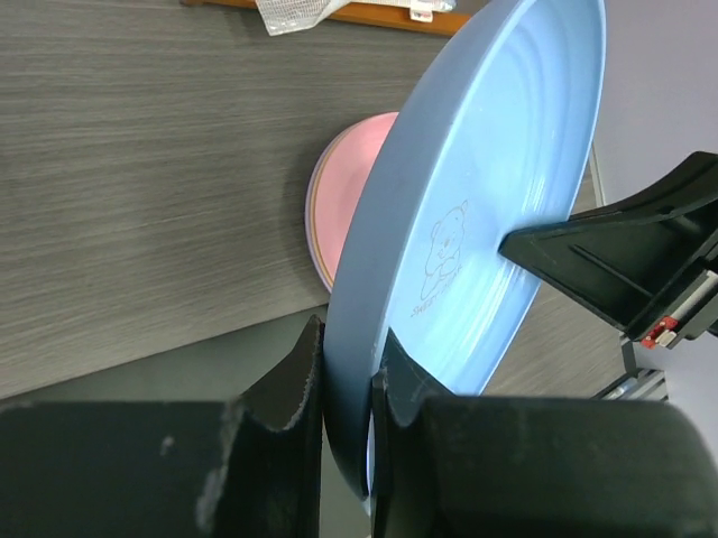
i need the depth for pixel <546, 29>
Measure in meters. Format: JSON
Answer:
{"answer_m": 0.153}
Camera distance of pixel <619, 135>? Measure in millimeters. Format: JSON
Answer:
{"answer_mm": 661}
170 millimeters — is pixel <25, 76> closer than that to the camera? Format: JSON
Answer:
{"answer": false}
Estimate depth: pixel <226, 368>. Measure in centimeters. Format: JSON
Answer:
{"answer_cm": 34.3}
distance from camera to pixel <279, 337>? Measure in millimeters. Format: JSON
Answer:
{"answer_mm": 368}
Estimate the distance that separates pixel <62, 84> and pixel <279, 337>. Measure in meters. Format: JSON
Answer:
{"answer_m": 0.237}
